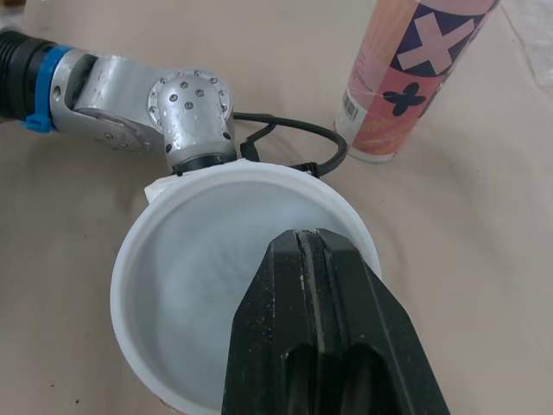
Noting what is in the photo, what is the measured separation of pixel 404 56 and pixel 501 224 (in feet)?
0.53

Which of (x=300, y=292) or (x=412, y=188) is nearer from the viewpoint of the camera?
(x=300, y=292)

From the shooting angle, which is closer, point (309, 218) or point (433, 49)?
point (309, 218)

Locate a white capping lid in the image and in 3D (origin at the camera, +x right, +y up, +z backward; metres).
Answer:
(186,286), at (-0.029, -0.024, -0.105)

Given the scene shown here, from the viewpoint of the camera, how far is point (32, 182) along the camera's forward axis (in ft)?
0.82

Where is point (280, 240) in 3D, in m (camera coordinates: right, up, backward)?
(0.000, -0.007, -0.083)

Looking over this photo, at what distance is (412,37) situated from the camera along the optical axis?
0.20 meters

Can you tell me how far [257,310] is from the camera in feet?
0.21

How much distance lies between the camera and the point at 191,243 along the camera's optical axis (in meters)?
0.11

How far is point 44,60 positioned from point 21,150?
0.300 feet

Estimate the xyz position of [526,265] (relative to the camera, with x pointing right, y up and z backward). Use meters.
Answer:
(0.189, -0.042, -0.258)

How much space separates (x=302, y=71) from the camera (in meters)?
0.33

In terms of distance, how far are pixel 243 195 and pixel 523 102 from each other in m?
0.38

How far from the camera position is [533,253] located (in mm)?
264

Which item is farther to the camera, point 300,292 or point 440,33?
point 440,33

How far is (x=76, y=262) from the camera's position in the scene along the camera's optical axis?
0.23 meters

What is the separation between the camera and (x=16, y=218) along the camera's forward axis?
0.23 metres

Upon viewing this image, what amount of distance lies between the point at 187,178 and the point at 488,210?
10.65 inches
